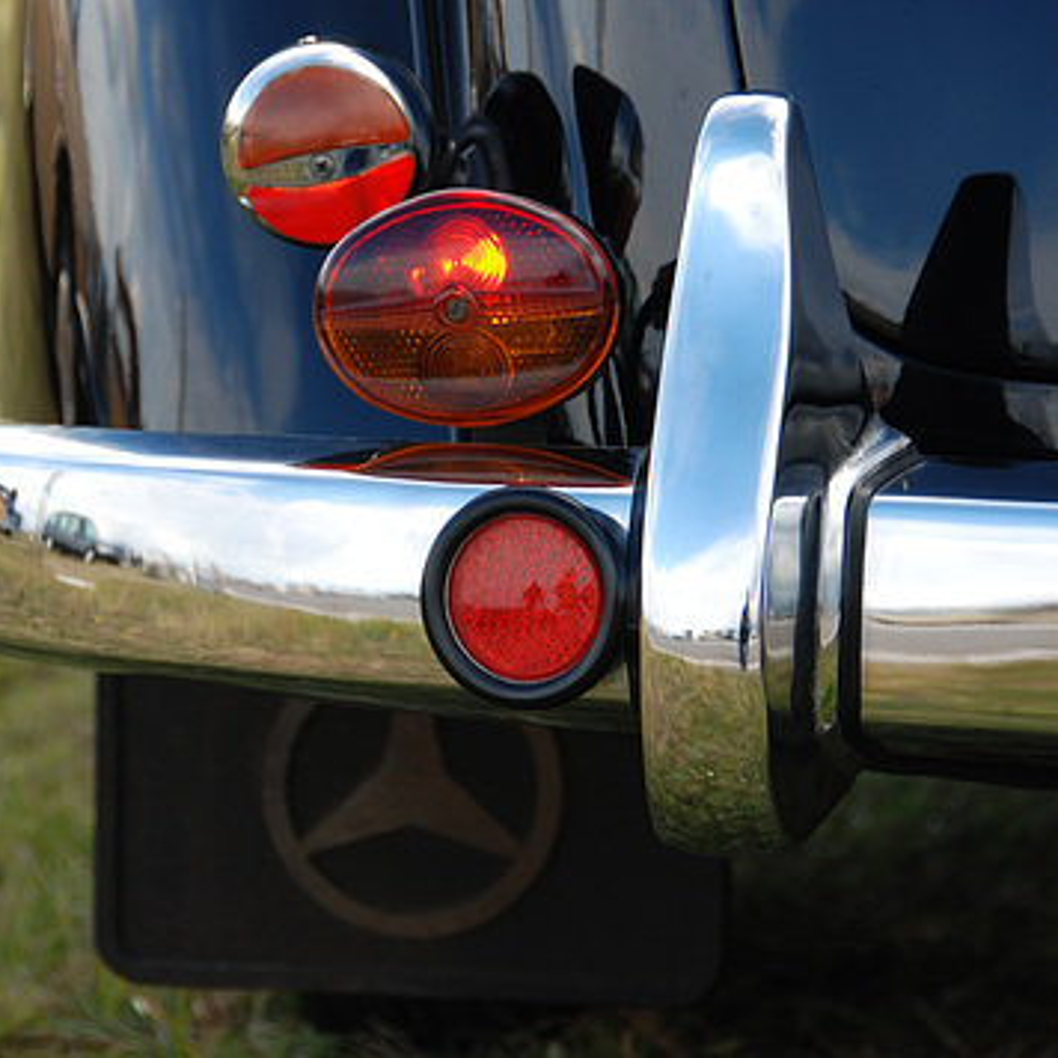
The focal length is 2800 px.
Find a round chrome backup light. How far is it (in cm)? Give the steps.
Position in the image: (325, 141)
Edge pixels: (227, 179), (423, 99)
Apparent size = √((423 - 227)² + (179 - 99)²) = 212 px
Physical size ≈ 8.0 cm
Distance from the camera = focal length · physical size / apparent size = 2800 · 8.0 / 212 = 105.7 cm
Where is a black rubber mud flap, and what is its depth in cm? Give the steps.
Position in the image: (387, 857)
Edge pixels: (102, 809), (720, 904)
Apparent size = √((720 - 102)² + (904 - 809)²) = 625 px
Physical size ≈ 28.3 cm
Distance from the camera = focal length · physical size / apparent size = 2800 · 28.3 / 625 = 126.8 cm
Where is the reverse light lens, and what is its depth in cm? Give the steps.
Position in the image: (468, 307)
Edge pixels: (316, 313), (619, 304)
Apparent size = √((619 - 316)² + (313 - 304)²) = 303 px
Physical size ≈ 11.0 cm
Distance from the camera = focal length · physical size / apparent size = 2800 · 11.0 / 303 = 101.7 cm
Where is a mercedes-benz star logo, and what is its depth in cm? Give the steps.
Position in the image: (408, 809)
Edge pixels: (265, 792), (554, 842)
Apparent size = √((554 - 265)² + (842 - 792)²) = 293 px
Physical size ≈ 13.2 cm
Distance from the camera = focal length · physical size / apparent size = 2800 · 13.2 / 293 = 126.1 cm
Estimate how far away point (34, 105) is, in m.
1.169
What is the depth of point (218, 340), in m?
1.083
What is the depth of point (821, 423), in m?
0.971
